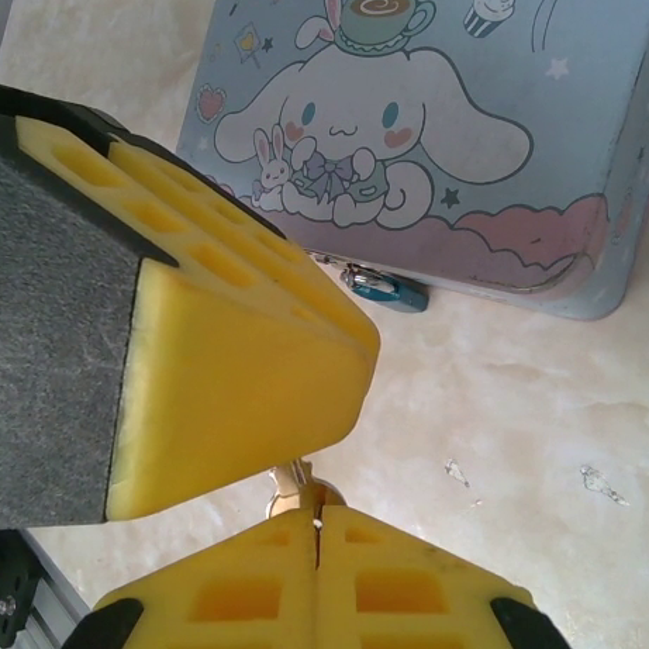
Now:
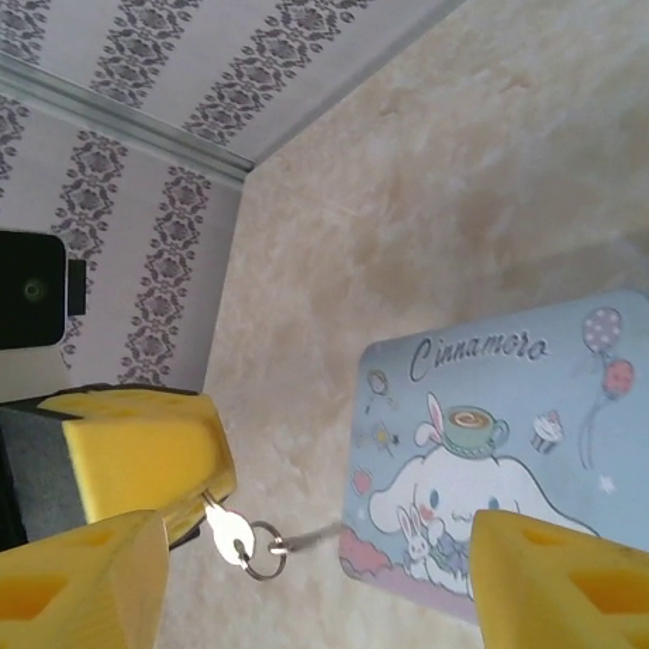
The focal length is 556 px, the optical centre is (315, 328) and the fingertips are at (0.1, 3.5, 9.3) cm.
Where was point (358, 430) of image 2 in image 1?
[215, 37]
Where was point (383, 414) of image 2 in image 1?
[255, 13]
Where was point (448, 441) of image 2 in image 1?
[343, 37]
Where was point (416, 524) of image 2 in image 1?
[277, 147]
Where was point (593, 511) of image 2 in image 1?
[528, 104]
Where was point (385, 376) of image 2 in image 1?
out of view
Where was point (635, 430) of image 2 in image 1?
out of view
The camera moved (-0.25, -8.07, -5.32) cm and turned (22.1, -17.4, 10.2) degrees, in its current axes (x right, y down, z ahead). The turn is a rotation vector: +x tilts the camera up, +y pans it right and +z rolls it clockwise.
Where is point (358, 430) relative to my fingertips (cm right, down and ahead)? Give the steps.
In image 1: (215, 37)
Lens distortion: small
With the camera's turn undone = (215, 37) rotated by (-22.1, 17.4, -10.2) degrees = (362, 282)
Parallax in y = 282 - 430 = -148 px
Pixels from centre = 282 - 328 = -46 px
Depth = (focal length × move down - pixels from centre × move ahead) / parallax = (556 × (-8.07) - (-46) × (-5.32)) / (-148) = (-4486.92 - 244.72) / (-148) = -4731.64 / (-148) = 32.0 cm
Right of the camera = (x - centre x) × depth / focal length = (358 - 315) × 32.0 / 556 = 2.5 cm
Down from the camera = (y - centre y) × depth / focal length = (430 - 328) × 32.0 / 556 = 5.9 cm
Offset = (right, down, depth) - fingertips = (2.5, 5.9, 32.0) - (0.1, 3.5, 9.3) = (2.4, 2.4, 22.7) cm
Between the fingers? no
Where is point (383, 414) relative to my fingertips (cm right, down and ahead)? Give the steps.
In image 1: (255, 13)
Lens distortion: small
With the camera's turn undone = (255, 13) rotated by (-22.1, 17.4, -10.2) degrees = (393, 254)
Parallax in y = 254 - 414 = -160 px
Pixels from centre = 254 - 328 = -74 px
Depth = (focal length × move down - pixels from centre × move ahead) / parallax = (556 × (-8.07) - (-74) × (-5.32)) / (-160) = (-4486.92 - 393.68) / (-160) = -4880.6 / (-160) = 30.5 cm
Right of the camera = (x - centre x) × depth / focal length = (383 - 315) × 30.5 / 556 = 3.7 cm
Down from the camera = (y - centre y) × depth / focal length = (414 - 328) × 30.5 / 556 = 4.7 cm
Offset = (right, down, depth) - fingertips = (3.7, 4.7, 30.5) - (0.1, 3.5, 9.3) = (3.6, 1.2, 21.2) cm
Between the fingers? no
